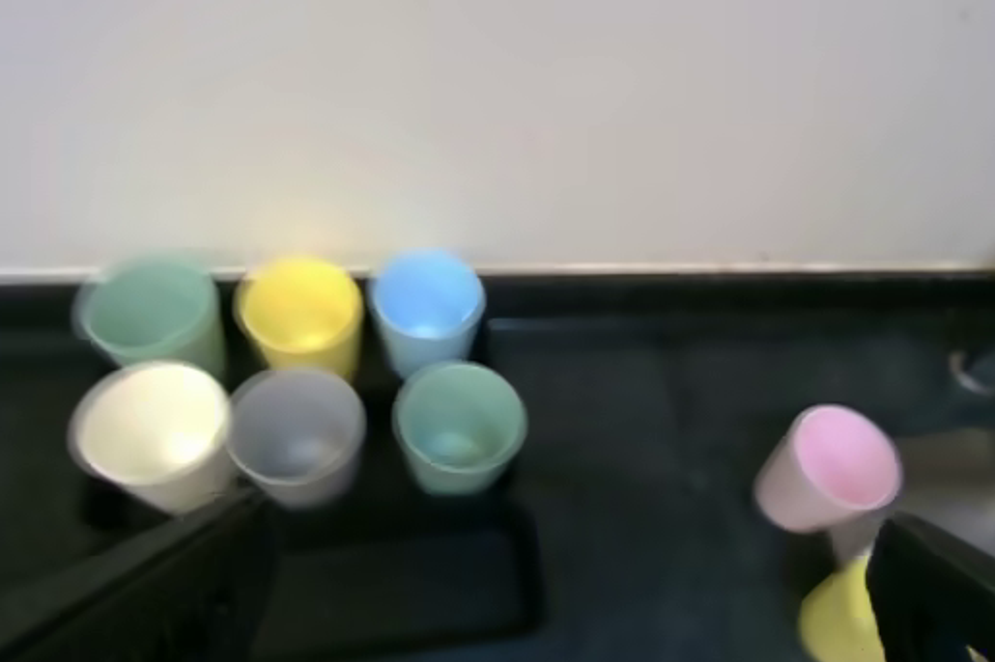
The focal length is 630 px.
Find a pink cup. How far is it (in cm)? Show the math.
Position in the image: (831, 473)
Opposite edges: (755, 492), (890, 440)
Span in the image = sqrt((890 - 755)**2 + (492 - 440)**2) = 145 px
Physical span ~ 10.6 cm
Distance = focal length * physical span / span in the image = 630 * 10.6 / 145 = 46.1 cm
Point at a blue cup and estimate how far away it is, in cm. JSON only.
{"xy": [427, 292], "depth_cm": 45.7}
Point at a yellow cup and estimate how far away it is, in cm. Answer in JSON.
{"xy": [298, 298], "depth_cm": 43.2}
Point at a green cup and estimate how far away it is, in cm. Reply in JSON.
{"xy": [149, 307], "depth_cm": 41.1}
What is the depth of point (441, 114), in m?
0.368
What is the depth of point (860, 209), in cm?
52.6
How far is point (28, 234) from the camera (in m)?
0.395
